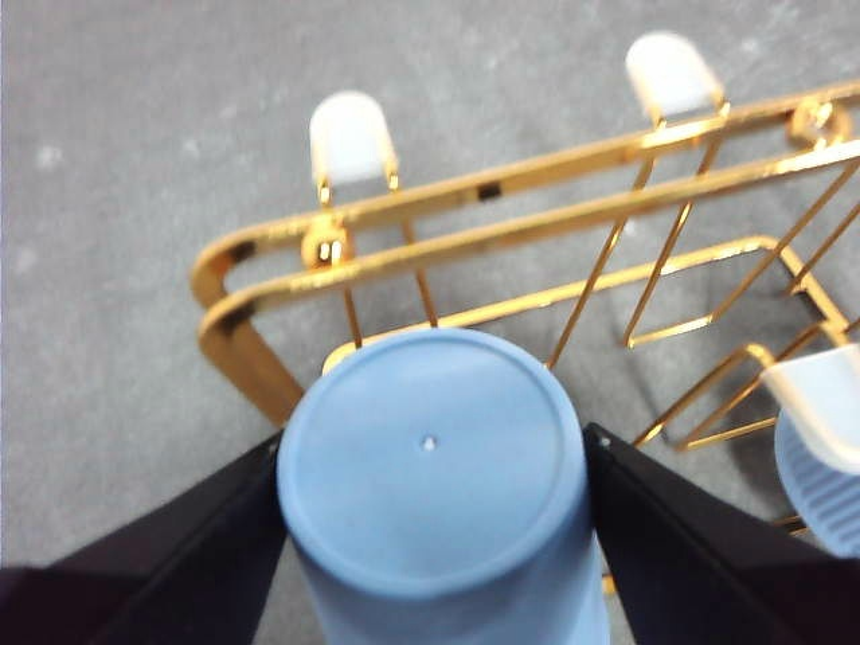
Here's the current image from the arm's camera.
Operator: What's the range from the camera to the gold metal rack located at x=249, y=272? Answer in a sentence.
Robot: Along the camera's viewing axis, the gold metal rack located at x=249, y=272 is 313 millimetres out.
